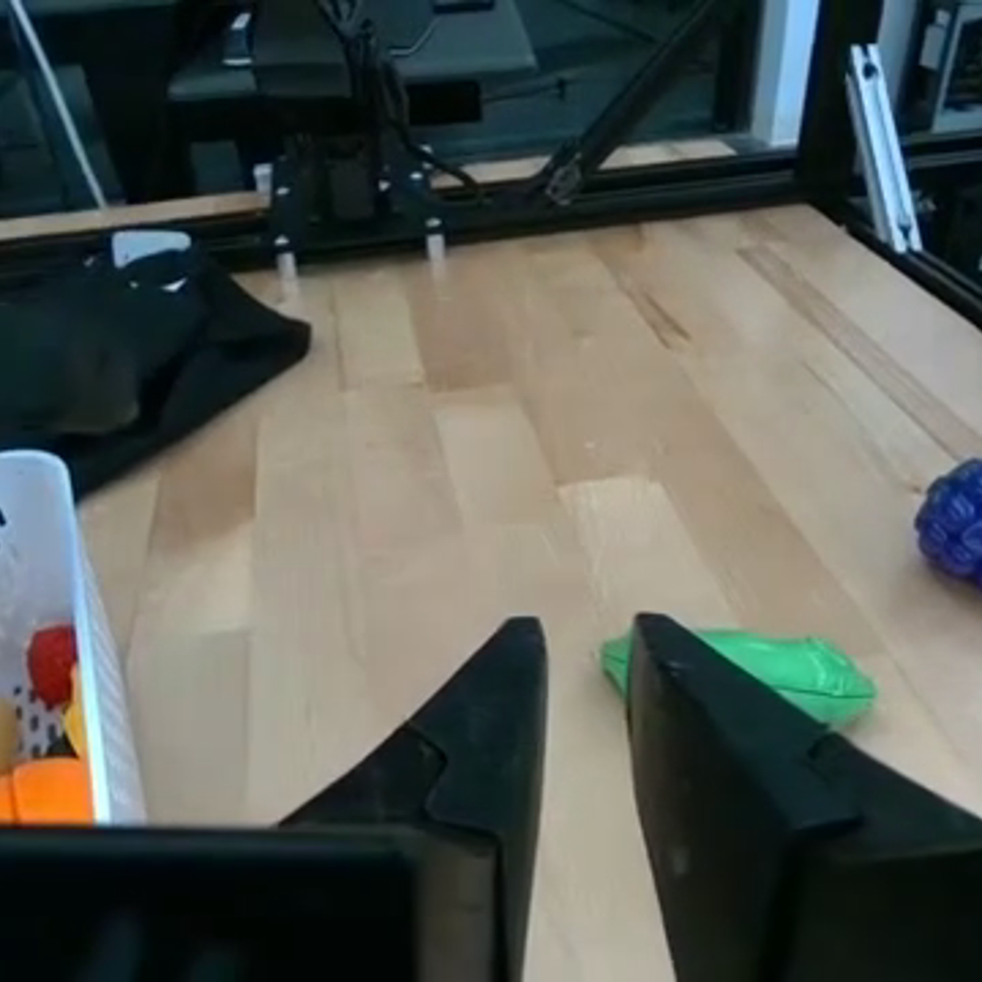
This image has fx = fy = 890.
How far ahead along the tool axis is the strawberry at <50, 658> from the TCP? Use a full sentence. Projected onto the approach axis, the distance from the fingertips to the strawberry at <50, 658> comes to 18.2 cm.
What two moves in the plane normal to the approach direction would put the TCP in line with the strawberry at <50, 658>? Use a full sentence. Lining up the fingers on the strawberry at <50, 658> means moving them 17.5 cm to the left and 10.7 cm down.
